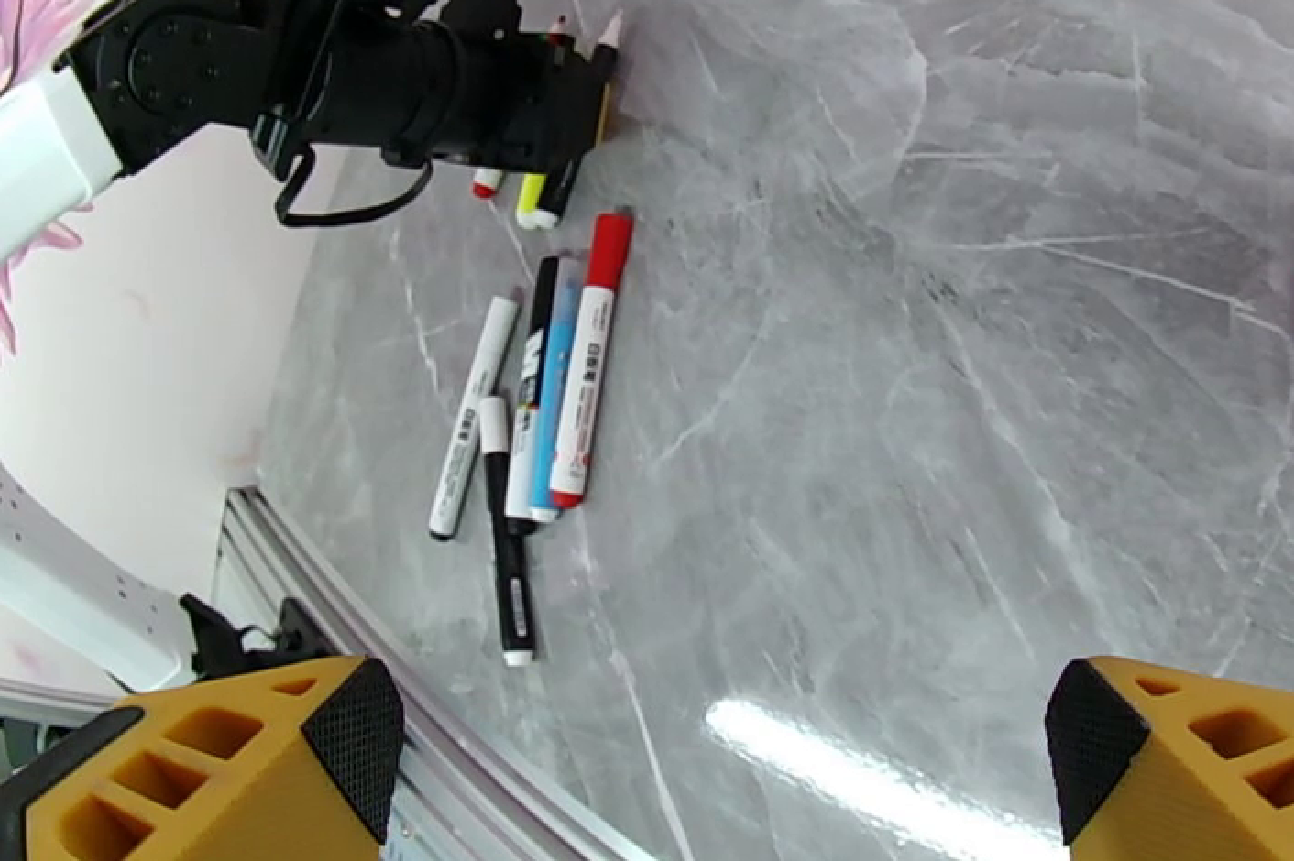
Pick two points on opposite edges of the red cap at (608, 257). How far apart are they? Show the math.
True span ~ 3.8 cm
Endpoints: (603, 286), (616, 212)
Apparent span = sqrt((616 - 603)**2 + (286 - 212)**2) = 75 px
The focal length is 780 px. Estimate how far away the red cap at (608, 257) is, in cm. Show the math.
Depth = focal length * true span / apparent span = 780 * 3.8 / 75 = 39.5 cm
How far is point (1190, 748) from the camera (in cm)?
6.0
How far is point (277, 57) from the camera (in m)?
0.225
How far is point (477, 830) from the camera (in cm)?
35.6
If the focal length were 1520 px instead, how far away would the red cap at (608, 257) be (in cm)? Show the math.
Depth = focal length * true span / apparent span = 1520 * 3.8 / 75 = 77.0 cm
